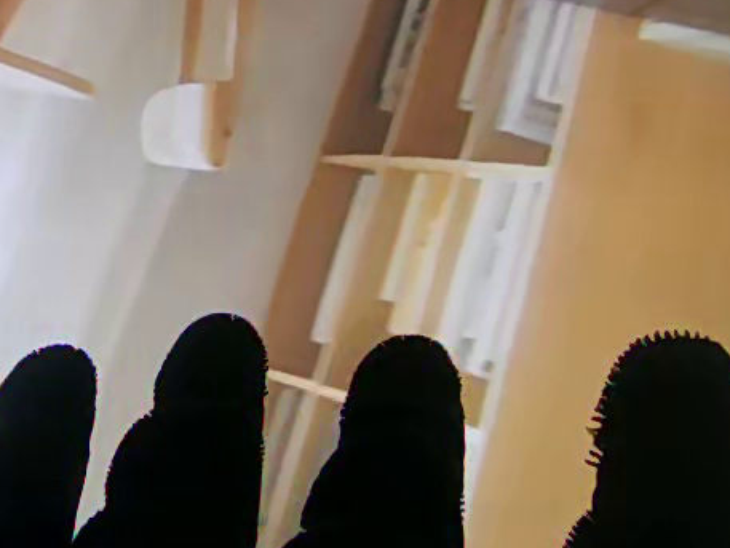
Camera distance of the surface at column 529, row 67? Looks like 0.462 metres.
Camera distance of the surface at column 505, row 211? Looks like 0.451 metres.
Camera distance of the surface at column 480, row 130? Looks like 0.455 metres.
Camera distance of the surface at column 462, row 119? Looks like 0.456 metres.
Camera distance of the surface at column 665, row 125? Looks like 0.461 metres.
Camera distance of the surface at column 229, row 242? Looks like 0.443 metres.
